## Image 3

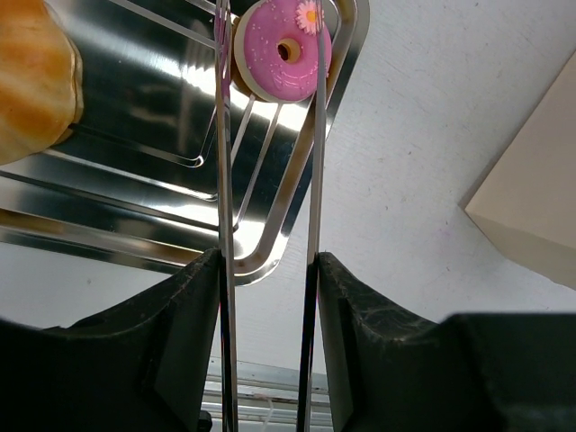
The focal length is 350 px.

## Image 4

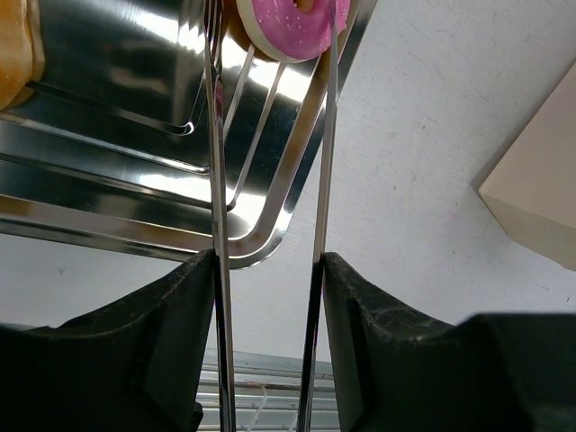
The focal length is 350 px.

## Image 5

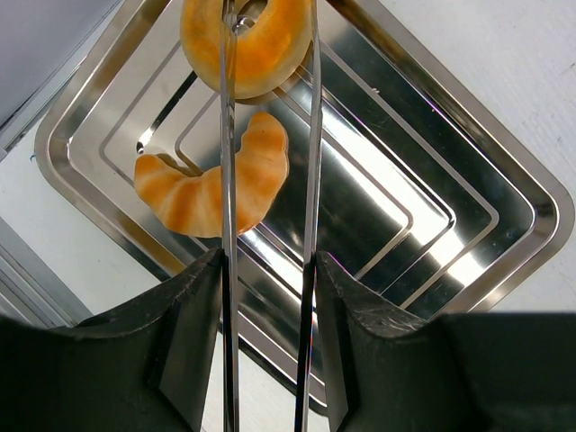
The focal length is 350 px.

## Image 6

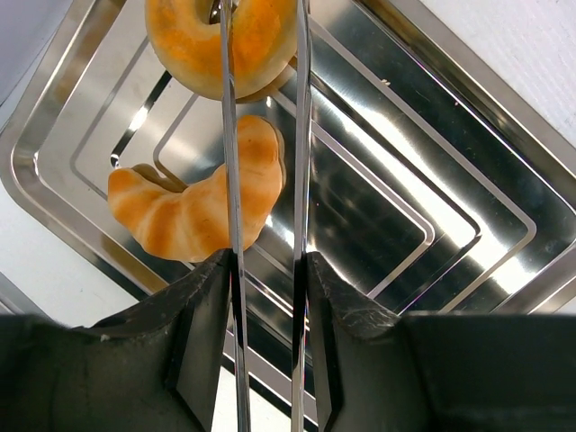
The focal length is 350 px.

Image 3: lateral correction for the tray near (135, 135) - 9.9 centimetres left
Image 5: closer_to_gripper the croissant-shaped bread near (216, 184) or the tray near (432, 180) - the croissant-shaped bread
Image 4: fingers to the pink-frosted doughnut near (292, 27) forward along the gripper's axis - 12.7 centimetres
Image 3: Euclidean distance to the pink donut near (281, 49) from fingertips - 16.2 centimetres
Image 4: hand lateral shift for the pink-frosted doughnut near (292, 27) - 1.1 centimetres right
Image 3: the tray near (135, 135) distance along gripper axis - 12.2 centimetres
